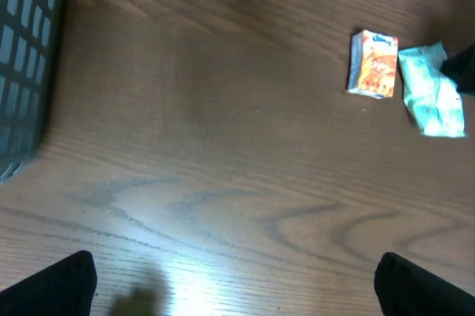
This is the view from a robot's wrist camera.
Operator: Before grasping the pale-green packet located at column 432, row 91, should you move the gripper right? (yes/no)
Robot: Yes.
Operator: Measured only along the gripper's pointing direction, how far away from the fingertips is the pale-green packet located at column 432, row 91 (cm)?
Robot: 30.0
